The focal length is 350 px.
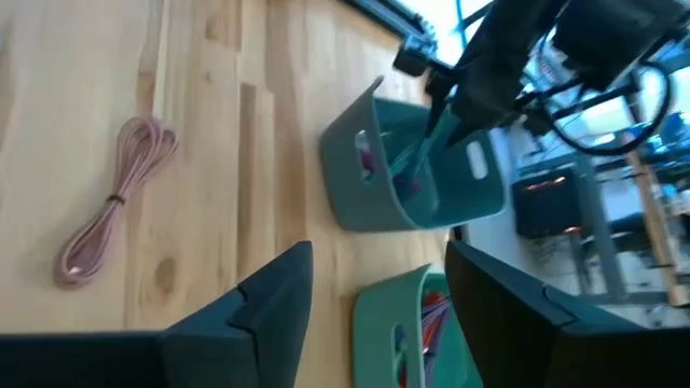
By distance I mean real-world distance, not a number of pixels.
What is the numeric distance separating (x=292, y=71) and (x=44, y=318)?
1.194ft

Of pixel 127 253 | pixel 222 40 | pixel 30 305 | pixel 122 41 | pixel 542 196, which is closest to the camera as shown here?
pixel 30 305

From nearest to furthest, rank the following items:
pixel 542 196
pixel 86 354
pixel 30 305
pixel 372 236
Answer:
pixel 86 354 < pixel 30 305 < pixel 372 236 < pixel 542 196

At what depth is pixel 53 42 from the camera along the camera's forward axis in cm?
29.1

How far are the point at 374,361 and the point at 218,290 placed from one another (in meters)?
0.18

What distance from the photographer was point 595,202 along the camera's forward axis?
244.6 cm

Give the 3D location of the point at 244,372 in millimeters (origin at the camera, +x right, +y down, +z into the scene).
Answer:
(-17, 28, 54)

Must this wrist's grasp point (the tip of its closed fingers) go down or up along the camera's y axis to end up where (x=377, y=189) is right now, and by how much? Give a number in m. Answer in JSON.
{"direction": "up", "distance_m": 0.024}

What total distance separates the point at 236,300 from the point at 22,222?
28.4 cm

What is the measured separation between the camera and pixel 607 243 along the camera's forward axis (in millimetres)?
2393

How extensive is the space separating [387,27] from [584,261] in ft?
9.30

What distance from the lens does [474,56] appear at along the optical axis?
342mm

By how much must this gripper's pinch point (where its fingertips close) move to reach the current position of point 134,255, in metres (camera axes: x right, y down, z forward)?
(-0.195, 0.034, 0.184)

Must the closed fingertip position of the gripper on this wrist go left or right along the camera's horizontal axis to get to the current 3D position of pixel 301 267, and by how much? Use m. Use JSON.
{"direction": "left", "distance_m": 0.023}

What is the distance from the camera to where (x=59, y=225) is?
26.4 cm

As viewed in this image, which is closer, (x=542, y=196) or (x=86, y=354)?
(x=86, y=354)

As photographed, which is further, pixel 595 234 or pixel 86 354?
pixel 595 234

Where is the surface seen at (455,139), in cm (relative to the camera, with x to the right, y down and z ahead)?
(13.0, -6.9, 43.7)

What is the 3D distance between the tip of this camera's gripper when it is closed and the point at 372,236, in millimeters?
386

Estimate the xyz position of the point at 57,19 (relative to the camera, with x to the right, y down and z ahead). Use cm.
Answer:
(-25.3, -15.0, 29.7)

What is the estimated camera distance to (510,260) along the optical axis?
2.54m

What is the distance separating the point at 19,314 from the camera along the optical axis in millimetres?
238

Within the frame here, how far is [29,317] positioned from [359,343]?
29.7 cm

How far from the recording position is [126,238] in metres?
0.29

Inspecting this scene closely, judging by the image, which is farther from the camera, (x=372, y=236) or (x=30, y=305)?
(x=372, y=236)

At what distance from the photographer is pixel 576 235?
8.855ft

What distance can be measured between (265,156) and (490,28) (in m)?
0.27
